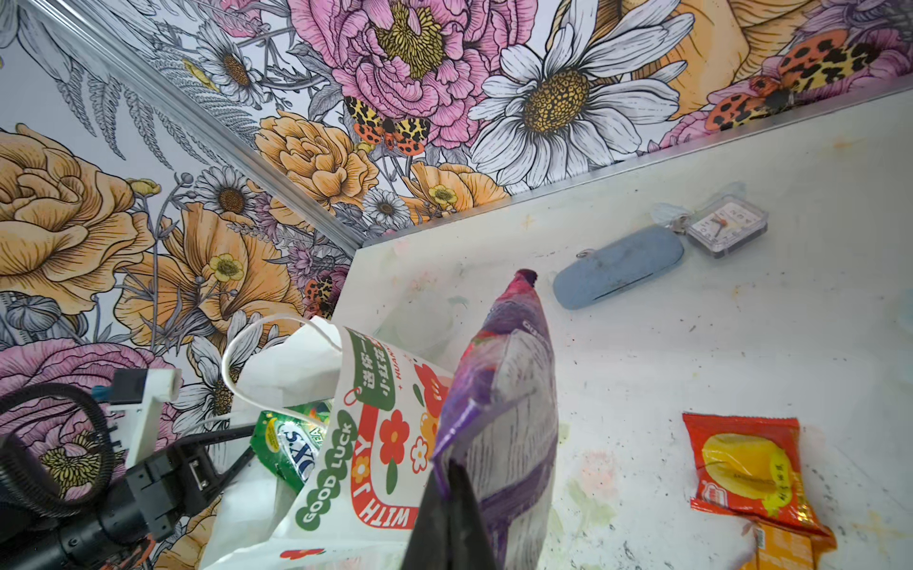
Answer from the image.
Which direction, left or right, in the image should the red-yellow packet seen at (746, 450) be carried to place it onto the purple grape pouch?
left
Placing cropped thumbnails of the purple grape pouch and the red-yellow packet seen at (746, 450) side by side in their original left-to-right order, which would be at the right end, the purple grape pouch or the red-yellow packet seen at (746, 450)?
the red-yellow packet
